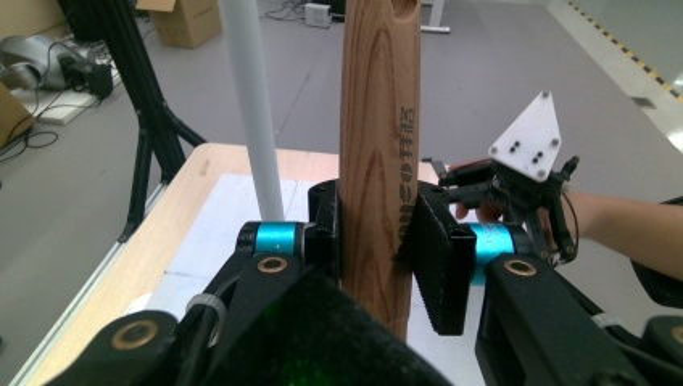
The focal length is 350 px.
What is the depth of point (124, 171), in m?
1.509
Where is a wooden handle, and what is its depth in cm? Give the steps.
Pixel: (380, 73)
Edges: (341, 167), (416, 169)
Size in the image = sqrt((416 - 341)^2 + (169 - 167)^2) = 75 px
Actual size: about 2.0 cm
Depth = focal length * actual size / size in the image = 350 * 2.0 / 75 = 9.3 cm
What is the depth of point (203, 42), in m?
2.474
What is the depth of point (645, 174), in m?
1.559
